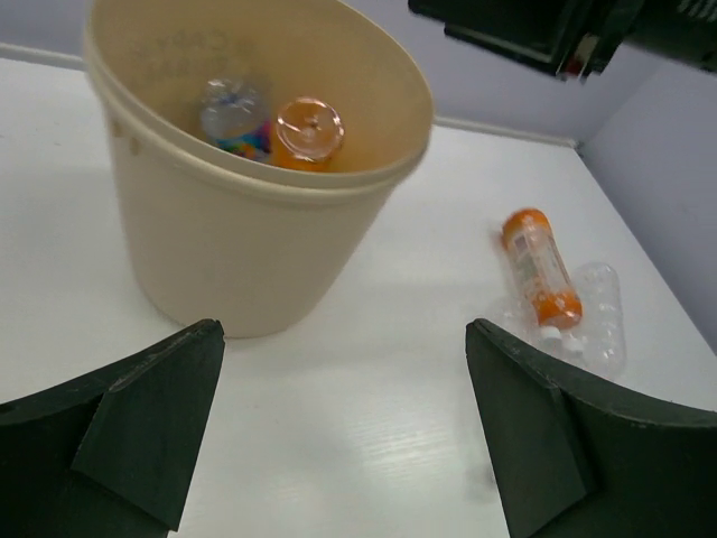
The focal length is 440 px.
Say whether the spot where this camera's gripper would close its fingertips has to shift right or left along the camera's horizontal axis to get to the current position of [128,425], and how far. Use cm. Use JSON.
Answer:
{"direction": "left", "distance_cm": 4.1}

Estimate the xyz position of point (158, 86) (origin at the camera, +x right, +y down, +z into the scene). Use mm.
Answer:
(-171, -159, 365)

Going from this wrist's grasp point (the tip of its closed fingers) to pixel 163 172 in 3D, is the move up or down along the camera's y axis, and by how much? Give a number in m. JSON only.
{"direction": "up", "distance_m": 0.075}

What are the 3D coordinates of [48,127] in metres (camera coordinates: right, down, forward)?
(-0.354, -0.168, 0.490)

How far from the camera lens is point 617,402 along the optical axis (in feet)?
0.25

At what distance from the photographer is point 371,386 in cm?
45.3

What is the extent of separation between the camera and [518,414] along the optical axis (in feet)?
0.34

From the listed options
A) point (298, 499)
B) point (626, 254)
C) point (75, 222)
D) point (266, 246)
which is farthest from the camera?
point (626, 254)

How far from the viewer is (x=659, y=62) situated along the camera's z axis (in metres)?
0.83

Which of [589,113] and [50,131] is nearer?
[50,131]

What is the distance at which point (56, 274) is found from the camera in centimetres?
40.2

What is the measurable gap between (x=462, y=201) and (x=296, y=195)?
1.571 ft

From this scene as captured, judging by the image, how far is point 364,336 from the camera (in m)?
0.48

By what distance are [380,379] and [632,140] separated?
789 millimetres

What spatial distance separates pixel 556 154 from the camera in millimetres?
888

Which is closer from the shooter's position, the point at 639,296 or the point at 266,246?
the point at 266,246

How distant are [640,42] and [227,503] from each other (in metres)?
0.41

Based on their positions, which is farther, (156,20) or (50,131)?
(50,131)

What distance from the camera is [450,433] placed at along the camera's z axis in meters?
0.46

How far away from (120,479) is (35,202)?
461mm

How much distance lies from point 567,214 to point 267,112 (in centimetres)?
57.5

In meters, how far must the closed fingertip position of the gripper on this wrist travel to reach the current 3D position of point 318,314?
0.33

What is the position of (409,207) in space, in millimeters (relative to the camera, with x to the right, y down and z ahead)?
(68, -97, 630)

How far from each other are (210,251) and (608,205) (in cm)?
80.8

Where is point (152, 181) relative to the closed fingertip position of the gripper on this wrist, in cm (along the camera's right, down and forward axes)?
(-12.0, -7.3, 11.2)

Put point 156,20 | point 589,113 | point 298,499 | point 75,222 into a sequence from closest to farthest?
point 156,20 < point 298,499 < point 75,222 < point 589,113

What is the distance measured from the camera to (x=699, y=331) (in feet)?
2.37
